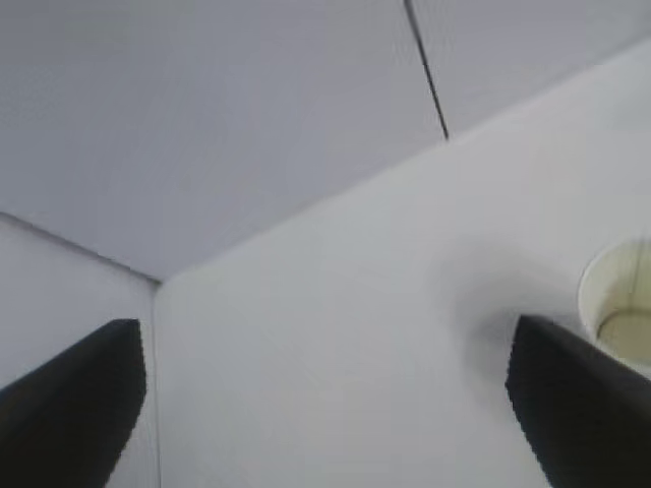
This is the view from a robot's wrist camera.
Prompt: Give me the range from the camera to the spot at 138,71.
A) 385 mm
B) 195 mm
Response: A

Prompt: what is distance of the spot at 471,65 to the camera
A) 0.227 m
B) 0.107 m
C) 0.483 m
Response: C

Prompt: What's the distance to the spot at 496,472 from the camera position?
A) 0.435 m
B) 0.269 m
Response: A

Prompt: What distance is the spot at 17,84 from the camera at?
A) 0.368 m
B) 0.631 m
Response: A

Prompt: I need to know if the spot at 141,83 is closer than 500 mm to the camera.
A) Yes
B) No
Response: A

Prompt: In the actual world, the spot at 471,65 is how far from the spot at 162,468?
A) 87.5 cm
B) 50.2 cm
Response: B

